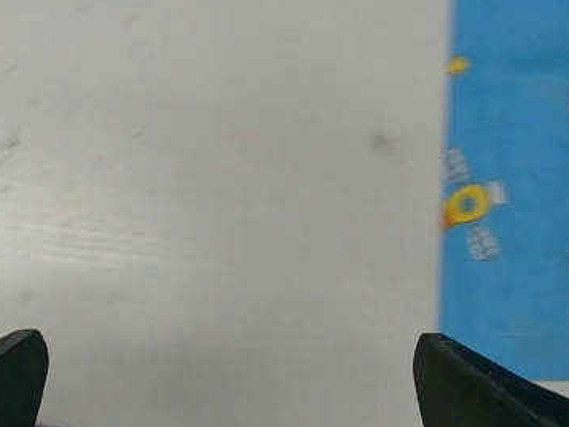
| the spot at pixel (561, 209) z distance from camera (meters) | 0.384 |
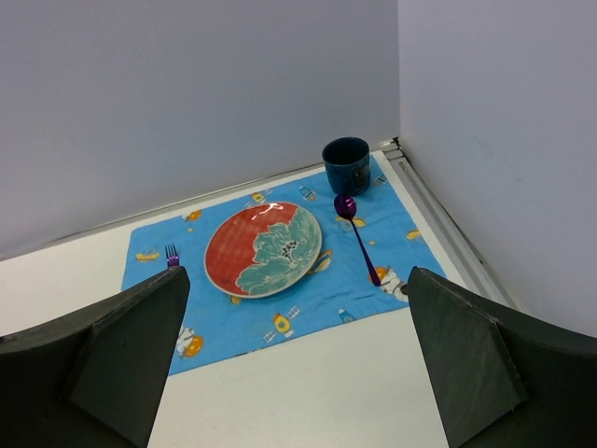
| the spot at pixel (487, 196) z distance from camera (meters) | 0.529 |
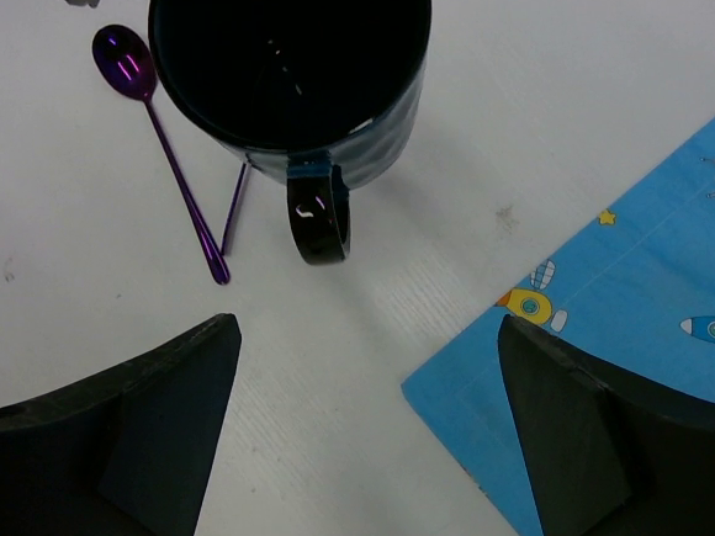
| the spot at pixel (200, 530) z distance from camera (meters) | 0.316 |
